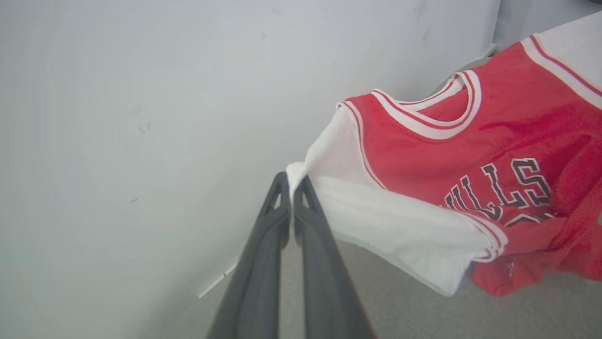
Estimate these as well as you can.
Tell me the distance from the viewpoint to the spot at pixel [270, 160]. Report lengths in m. about 0.533 metres
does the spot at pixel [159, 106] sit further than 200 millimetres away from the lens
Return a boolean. true
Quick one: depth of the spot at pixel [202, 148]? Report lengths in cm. about 44.1 centimetres
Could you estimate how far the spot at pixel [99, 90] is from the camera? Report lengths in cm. about 32.2 centimetres
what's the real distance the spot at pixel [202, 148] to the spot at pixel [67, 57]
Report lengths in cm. about 22.5 centimetres
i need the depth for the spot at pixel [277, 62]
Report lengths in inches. about 16.8 inches
